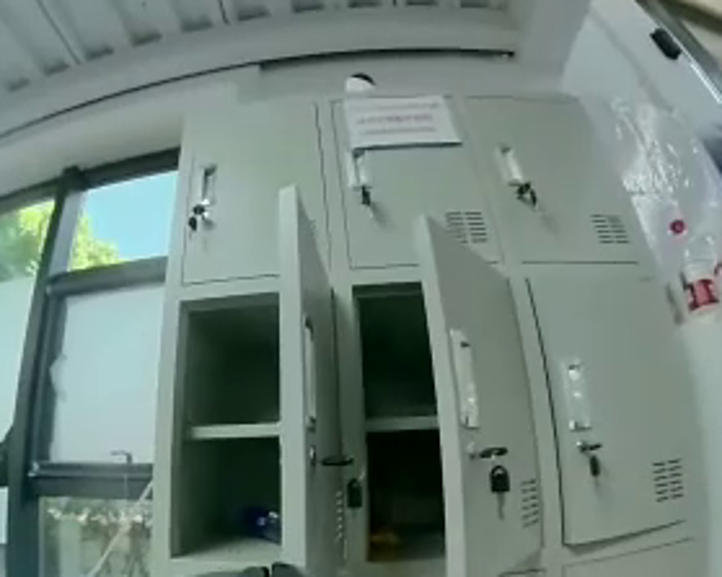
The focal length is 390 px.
What's the as-the-crow-flies distance from the spot at (428, 99) to the small latch handle at (580, 376)?
Answer:
approximately 62.7 cm
Going by depth from the camera, is the small padlock at (591, 467) the nearer one relative to the spot at (643, 358)?
Answer:
yes
how far away is the small latch handle at (580, 376) from the camera in this shot
Answer:
approximately 59.1 cm
Need depth of the spot at (151, 34) from the camera.
Answer:
approximately 154.3 cm
Measure the spot at (24, 128) to the small padlock at (591, 467), straight line.
Answer:
approximately 245.3 cm
Could you figure out which of the spot at (24, 128) and the spot at (229, 161) is farther away?
Answer:
the spot at (24, 128)
Can you tell me which is farther away, the spot at (53, 53) or the spot at (428, 99)?
Answer:
the spot at (53, 53)
The spot at (591, 278) is how far from the camera?
Answer:
approximately 67.3 cm
